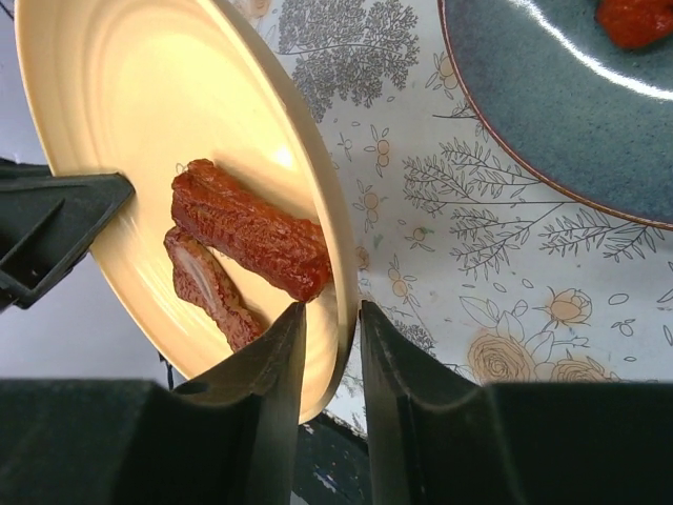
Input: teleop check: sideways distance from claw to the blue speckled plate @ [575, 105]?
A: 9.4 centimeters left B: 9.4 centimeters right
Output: B
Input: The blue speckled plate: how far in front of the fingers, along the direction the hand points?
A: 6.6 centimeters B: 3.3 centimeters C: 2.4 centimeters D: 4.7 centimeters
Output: A
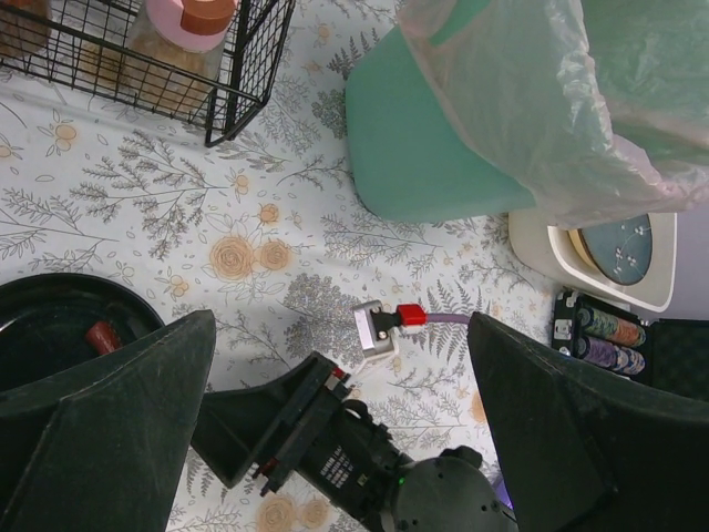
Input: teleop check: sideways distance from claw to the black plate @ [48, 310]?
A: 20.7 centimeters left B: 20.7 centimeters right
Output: A
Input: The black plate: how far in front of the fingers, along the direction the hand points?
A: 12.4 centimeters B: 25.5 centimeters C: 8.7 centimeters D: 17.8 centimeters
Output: C
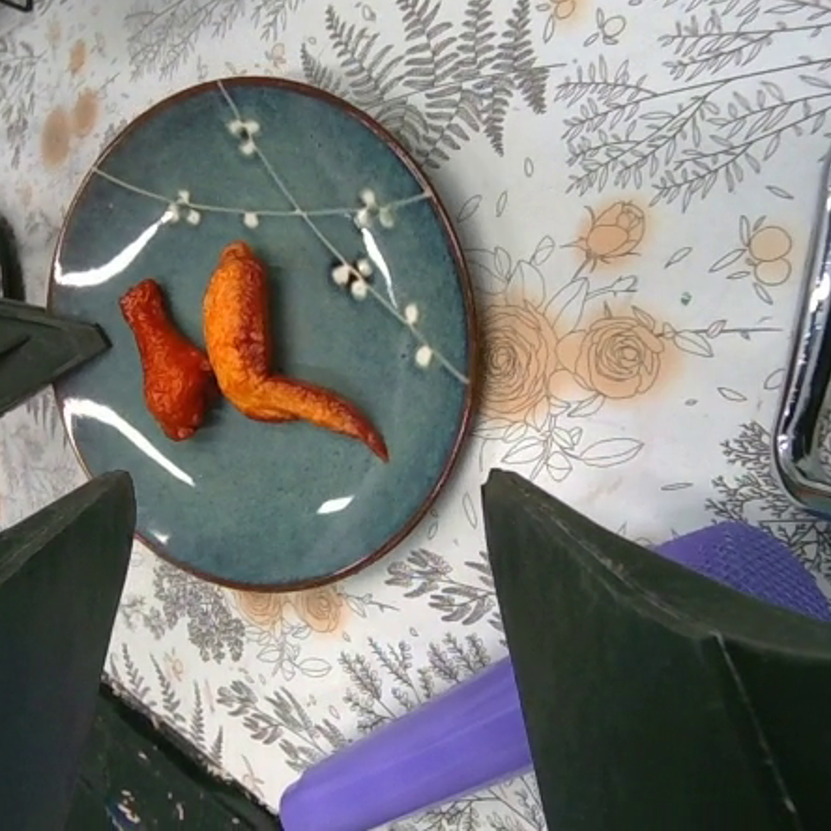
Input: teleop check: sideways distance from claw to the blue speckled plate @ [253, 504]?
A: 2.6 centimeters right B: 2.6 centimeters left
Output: B
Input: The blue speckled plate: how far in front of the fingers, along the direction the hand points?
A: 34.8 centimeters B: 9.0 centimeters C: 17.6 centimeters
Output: B
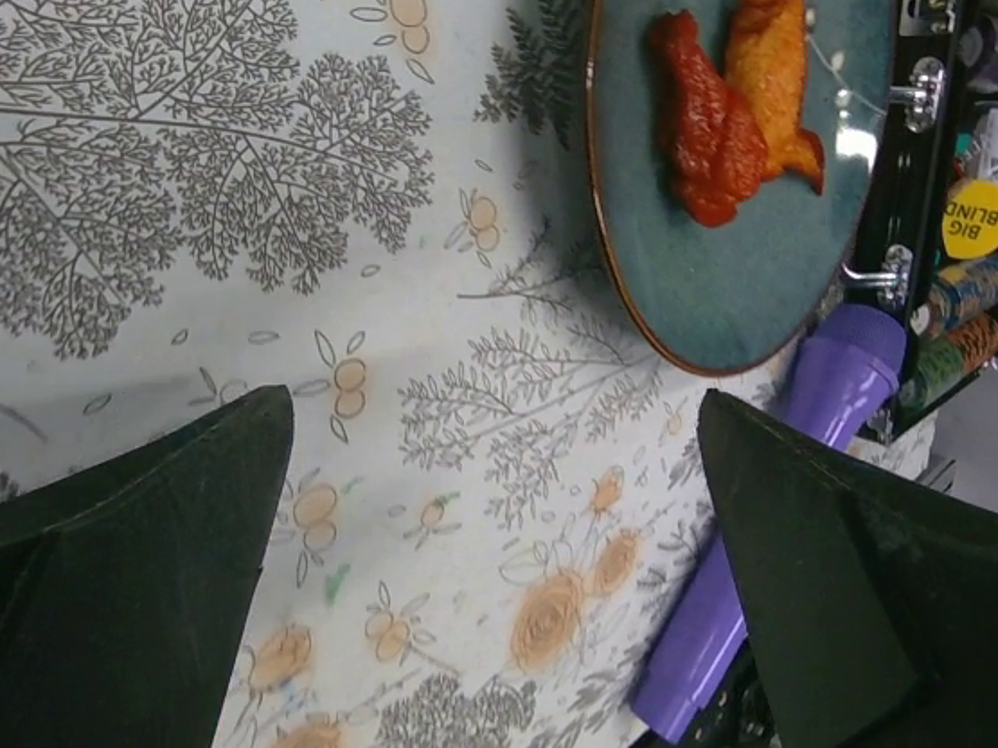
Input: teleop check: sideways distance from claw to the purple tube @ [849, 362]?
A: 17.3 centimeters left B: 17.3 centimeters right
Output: B
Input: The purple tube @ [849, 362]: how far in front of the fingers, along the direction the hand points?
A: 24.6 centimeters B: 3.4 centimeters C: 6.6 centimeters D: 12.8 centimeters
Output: D
